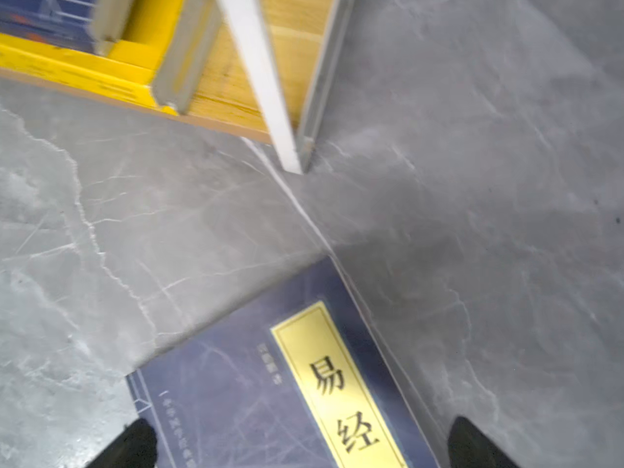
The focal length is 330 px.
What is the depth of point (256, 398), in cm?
16.9
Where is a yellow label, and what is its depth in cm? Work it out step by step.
Position in the image: (369, 457)
Endpoints: (316, 420), (370, 393)
Size in pixels = sqrt((370 - 316)**2 + (420 - 393)**2) = 60 px
True size ~ 3.0 cm
Distance = focal length * true size / size in pixels = 330 * 3.0 / 60 = 16.5 cm
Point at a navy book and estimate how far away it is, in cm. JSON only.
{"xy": [297, 461], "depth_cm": 16.4}
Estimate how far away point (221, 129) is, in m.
0.178
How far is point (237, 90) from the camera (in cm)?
17.3
